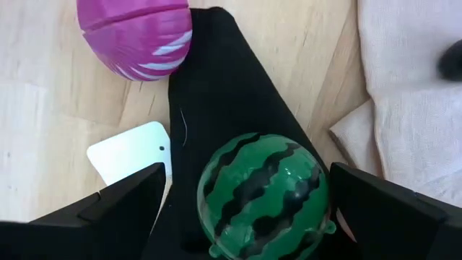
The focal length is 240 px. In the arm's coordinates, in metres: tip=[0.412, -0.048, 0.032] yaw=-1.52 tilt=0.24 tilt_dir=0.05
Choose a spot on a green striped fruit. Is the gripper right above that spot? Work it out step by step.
Green striped fruit: at (263, 190)
Spot straight below the gripper: (251, 172)
Error right in the picture ≈ 0.002 m
Error up in the picture ≈ 0.000 m
Picture right, in the arm's axes = (cos(yaw), sin(yaw)) = (cos(-1.52), sin(-1.52)) = (0.051, -0.999)
Picture up, in the arm's axes = (-sin(yaw), cos(yaw)) = (0.999, 0.051)
Move = error right × picture right + error up × picture up = 0.002 × (0.051, -0.999) + 0.000 × (0.999, 0.051) = (0.000, -0.002) m
New position = tip + move = (0.412, -0.048) + (0.000, -0.002) = (0.412, -0.050) m
Distance to move = √(0.000² + (-0.002)²) = 0.002 m
Lined up (within 0.02 m)? 0.002 < 0.02, so yes
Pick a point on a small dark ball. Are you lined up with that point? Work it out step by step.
Small dark ball: at (450, 63)
Spot straight below the gripper: (251, 172)
Error right in the picture ≈ 0.110 m
Error up in the picture ≈ 0.053 m
Picture right, in the arm's axes = (cos(yaw), sin(yaw)) = (cos(-1.52), sin(-1.52)) = (0.051, -0.999)
Picture up, in the arm's axes = (-sin(yaw), cos(yaw)) = (0.999, 0.051)
Move = error right × picture right + error up × picture up = 0.110 × (0.051, -0.999) + 0.053 × (0.999, 0.051) = (0.059, -0.107) m
New position = tip + move = (0.412, -0.048) + (0.059, -0.107) = (0.471, -0.155) m
Distance to move = √(0.059² + (-0.107)²) = 0.122 m
Lined up (within 0.02 m)? 0.122 ≥ 0.02, so no
